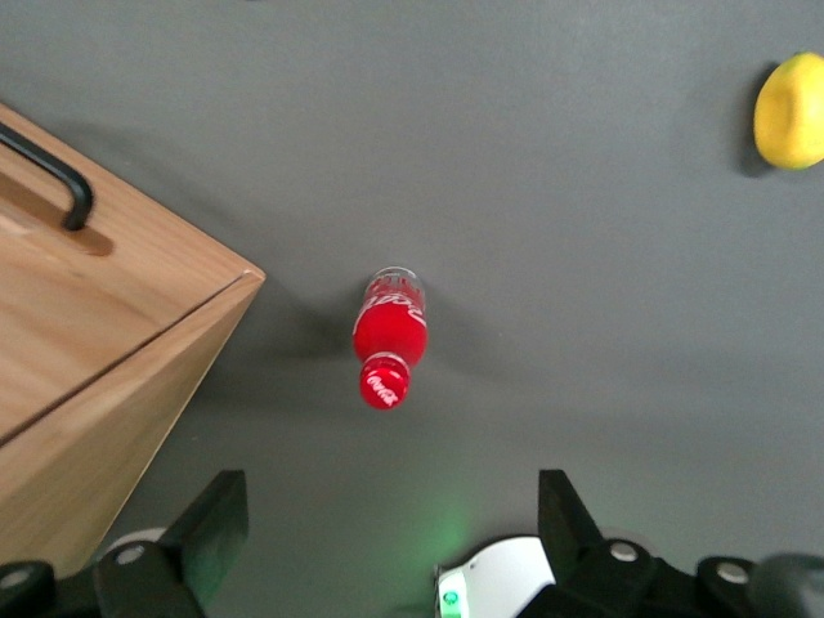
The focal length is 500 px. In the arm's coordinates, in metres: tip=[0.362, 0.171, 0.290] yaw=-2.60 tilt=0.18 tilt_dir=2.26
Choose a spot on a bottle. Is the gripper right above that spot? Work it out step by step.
Bottle: at (390, 325)
Where the gripper would land: (396, 290)
Gap right in the image ≈ -0.004 m
Gap up in the image ≈ -0.014 m
Image right, in the arm's axes = (cos(yaw), sin(yaw)) = (cos(-2.60), sin(-2.60)) = (-0.857, -0.516)
Image up, in the arm's axes = (-sin(yaw), cos(yaw)) = (0.516, -0.857)
Move = gap right · image right + gap up · image up = -0.004 · (-0.857, -0.516) + (-0.014) · (0.516, -0.857) = (-0.004, 0.014) m
New position = tip + move = (0.362, 0.171) + (-0.004, 0.014) = (0.358, 0.185) m
Distance to move = √((-0.004)² + 0.014²) = 0.015 m
Lined up (within 0.02 m)? 0.015 < 0.02, so yes
